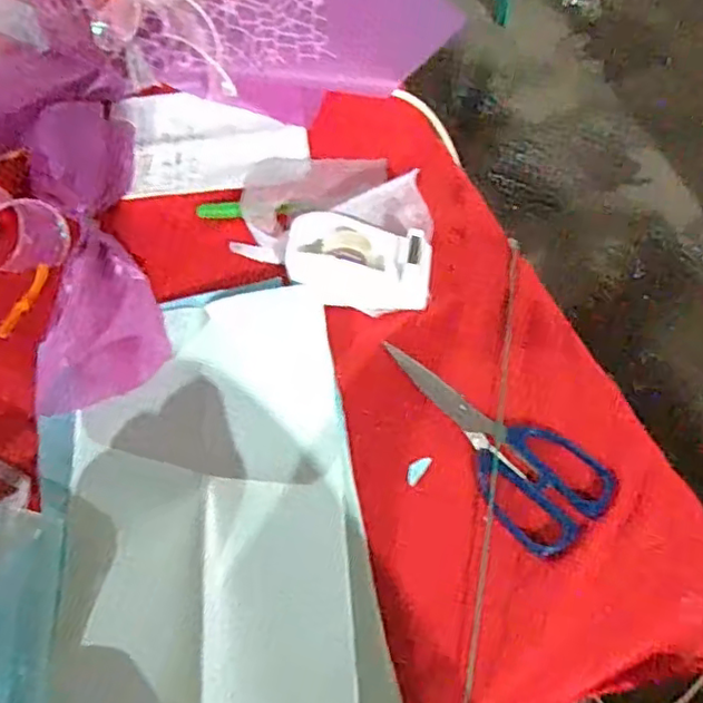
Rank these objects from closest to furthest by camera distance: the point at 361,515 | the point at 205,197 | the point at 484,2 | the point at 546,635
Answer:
the point at 546,635, the point at 361,515, the point at 205,197, the point at 484,2

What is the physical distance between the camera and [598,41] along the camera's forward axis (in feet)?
4.950

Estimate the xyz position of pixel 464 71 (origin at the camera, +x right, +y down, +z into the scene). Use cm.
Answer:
(23.8, -58.9, 141.9)

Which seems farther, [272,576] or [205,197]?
[205,197]

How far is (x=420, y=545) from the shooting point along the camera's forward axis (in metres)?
0.420

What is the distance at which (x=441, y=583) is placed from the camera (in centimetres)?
40.6

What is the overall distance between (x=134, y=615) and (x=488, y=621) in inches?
8.27

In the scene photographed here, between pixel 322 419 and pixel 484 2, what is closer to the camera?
pixel 322 419

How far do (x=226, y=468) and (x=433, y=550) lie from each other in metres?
0.145

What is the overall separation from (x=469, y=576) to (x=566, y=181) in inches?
41.66

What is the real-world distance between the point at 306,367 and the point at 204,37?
0.291 m

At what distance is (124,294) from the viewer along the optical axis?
472mm

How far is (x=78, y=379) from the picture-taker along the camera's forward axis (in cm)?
45.8

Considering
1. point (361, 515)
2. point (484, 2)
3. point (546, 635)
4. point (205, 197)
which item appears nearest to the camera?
point (546, 635)

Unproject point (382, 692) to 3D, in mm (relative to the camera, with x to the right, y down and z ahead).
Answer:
(17, 188, 372)

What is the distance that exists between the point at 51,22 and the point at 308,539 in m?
0.423

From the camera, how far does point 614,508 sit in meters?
0.419

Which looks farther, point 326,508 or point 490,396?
point 490,396

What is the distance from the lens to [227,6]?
560 millimetres

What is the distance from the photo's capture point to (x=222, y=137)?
0.594 m

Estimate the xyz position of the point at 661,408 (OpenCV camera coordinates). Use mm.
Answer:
(543, 100, 1167)

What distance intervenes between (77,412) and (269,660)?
203mm

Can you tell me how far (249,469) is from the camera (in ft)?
1.462
